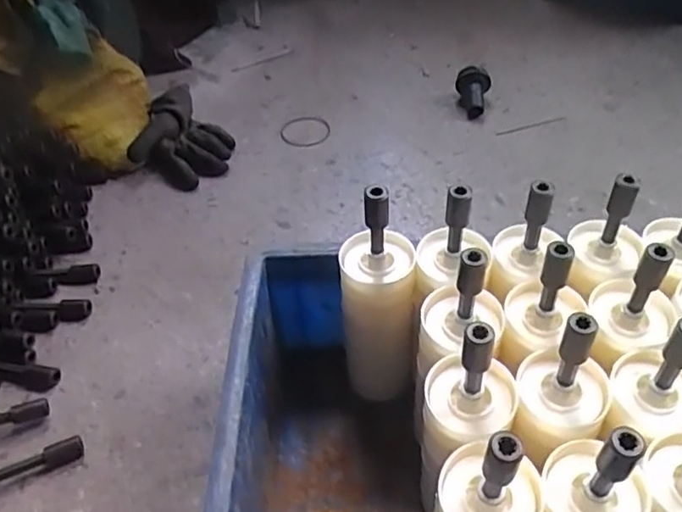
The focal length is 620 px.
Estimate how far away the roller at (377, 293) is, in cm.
52.8
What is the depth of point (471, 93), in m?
0.904
